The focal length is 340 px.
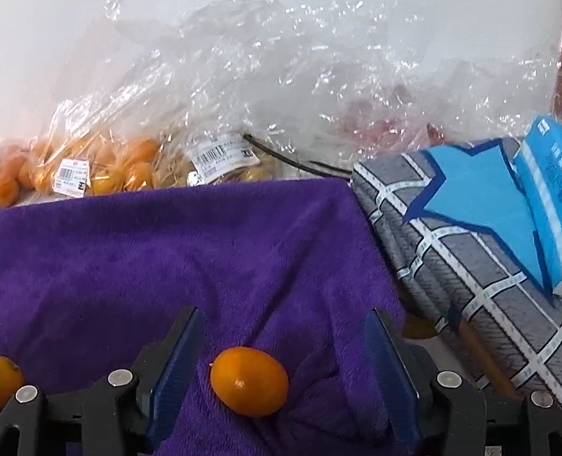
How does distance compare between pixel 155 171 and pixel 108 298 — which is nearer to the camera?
pixel 108 298

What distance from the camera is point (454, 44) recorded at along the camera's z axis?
32.2 centimetres

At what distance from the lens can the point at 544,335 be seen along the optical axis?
4.63 inches

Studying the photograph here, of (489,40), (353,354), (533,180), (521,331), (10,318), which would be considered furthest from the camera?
(489,40)

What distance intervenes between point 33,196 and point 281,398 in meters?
0.361

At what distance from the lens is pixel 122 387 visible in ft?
0.226

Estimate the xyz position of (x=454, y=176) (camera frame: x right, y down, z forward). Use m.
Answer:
(0.124, -0.037, 0.215)

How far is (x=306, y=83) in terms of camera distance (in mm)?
307

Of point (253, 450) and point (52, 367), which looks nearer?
point (253, 450)

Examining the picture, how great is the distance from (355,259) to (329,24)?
216 mm

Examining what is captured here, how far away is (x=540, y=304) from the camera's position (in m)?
0.140

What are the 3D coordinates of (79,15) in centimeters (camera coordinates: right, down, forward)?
(-23.2, -24.4, 27.5)

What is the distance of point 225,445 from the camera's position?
129 millimetres

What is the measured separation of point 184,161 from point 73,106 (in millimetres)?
184

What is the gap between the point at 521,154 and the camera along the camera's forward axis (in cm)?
23.8

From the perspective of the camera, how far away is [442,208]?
0.188 metres

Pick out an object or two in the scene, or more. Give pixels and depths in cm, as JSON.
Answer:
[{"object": "folded grey checked cloth", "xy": [550, 347], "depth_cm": 11.1}]

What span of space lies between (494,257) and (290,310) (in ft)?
0.404
